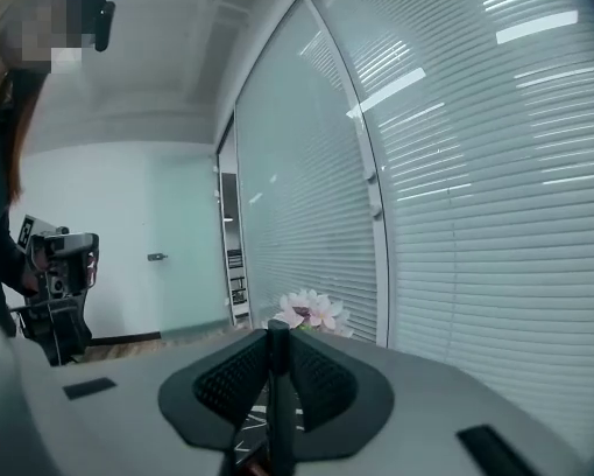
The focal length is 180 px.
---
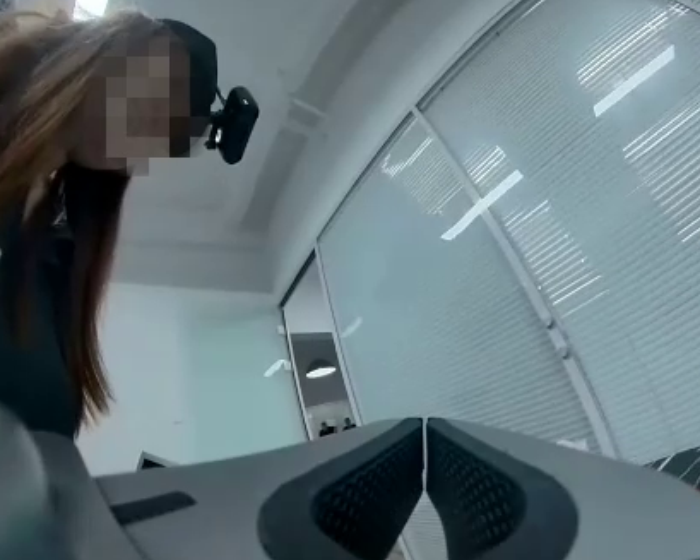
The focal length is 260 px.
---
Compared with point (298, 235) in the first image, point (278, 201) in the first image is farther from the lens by 11.4 centimeters.
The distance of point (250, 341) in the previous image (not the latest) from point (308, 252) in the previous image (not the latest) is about 63.3 centimeters.
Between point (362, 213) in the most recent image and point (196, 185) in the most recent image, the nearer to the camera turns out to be point (362, 213) in the most recent image.
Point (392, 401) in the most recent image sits 109.9 centimeters from the camera.
